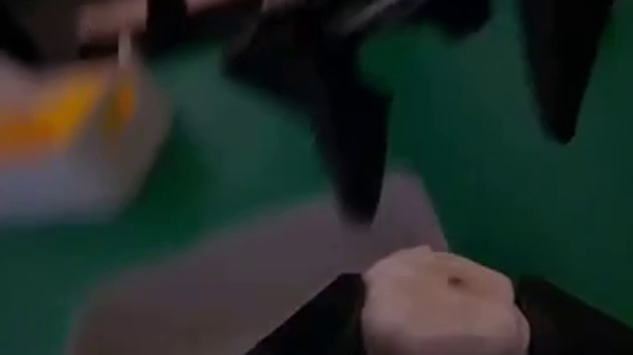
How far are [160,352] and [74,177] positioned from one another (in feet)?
0.627

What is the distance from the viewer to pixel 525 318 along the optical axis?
0.093m

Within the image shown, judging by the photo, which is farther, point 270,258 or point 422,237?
point 270,258

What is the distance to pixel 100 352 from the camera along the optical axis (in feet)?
1.027

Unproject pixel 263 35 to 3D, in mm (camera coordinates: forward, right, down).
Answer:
(235, -21, -58)

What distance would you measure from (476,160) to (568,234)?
0.088 meters

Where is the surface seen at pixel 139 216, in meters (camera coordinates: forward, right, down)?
(0.480, -0.143, 0.033)

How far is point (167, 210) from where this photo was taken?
1.551ft

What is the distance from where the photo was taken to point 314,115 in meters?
0.216

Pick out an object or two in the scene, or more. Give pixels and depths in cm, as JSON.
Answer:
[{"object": "garlic bulb", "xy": [434, 321], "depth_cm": 10.0}]

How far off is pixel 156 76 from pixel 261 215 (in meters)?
0.274

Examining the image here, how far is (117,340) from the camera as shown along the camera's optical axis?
1.069ft

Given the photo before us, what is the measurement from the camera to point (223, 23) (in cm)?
62.8

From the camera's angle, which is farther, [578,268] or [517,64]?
[517,64]

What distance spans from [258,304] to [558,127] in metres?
0.259

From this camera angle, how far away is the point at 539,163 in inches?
13.98

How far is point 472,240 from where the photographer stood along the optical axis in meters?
0.338

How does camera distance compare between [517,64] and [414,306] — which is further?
[517,64]
